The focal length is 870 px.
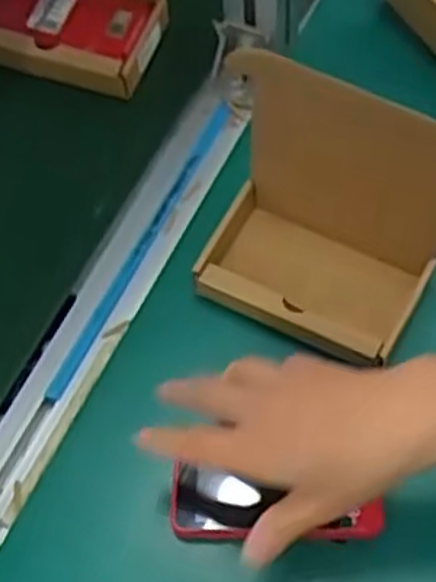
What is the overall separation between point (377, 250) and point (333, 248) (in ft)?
0.104

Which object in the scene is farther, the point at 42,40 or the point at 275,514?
the point at 42,40

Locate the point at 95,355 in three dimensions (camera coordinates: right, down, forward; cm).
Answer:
(-7.8, 4.2, 56.2)

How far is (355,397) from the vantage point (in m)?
0.409

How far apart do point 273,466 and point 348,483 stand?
4.0 cm

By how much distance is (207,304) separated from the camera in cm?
57.4

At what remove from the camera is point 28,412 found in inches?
21.83

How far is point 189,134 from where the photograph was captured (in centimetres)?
63.8

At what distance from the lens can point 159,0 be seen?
0.682 meters

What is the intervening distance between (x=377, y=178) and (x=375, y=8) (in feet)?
0.762

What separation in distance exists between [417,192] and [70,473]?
267mm

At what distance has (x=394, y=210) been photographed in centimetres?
53.9

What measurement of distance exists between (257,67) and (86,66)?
0.622 feet

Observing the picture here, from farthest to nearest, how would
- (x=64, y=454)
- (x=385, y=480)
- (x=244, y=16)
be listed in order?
(x=244, y=16) → (x=64, y=454) → (x=385, y=480)

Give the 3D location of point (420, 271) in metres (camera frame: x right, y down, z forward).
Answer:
(0.133, -0.013, 0.570)

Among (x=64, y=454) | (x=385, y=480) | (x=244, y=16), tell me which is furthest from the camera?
(x=244, y=16)

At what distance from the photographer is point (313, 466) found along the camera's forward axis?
407 mm

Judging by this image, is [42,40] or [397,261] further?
[42,40]

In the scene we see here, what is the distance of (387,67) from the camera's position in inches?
27.57

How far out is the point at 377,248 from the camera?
0.573 metres

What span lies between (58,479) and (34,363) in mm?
85

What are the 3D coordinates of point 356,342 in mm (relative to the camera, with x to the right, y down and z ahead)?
(84, 31, 525)

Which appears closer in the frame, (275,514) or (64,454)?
(275,514)
